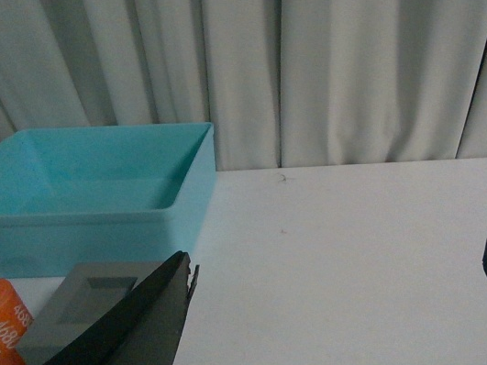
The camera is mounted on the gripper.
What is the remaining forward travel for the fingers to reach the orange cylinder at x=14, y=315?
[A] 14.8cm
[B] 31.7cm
[A]
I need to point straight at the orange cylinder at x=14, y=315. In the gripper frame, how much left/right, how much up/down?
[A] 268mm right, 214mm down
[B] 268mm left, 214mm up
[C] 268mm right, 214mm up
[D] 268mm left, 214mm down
[D]
